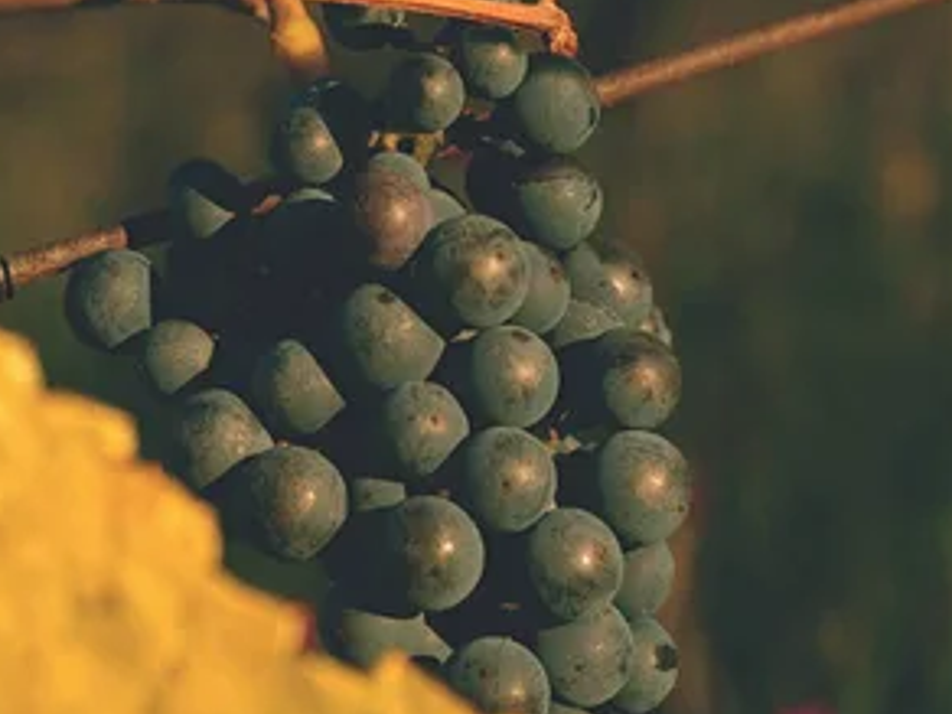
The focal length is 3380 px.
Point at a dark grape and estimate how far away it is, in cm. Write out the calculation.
Pixel: (376, 637)
Endpoints: (317, 624), (451, 650)
Span in pixels = √((451 − 317)² + (650 − 624)²) = 136 px
Actual span ≈ 1.6 cm
Depth = focal length × actual span / span in pixels = 3380 × 1.6 / 136 = 39.8 cm
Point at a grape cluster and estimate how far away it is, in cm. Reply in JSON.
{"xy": [431, 386], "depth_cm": 39.0}
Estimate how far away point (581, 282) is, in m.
0.411
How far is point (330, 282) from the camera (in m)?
0.392
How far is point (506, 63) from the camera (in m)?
0.387
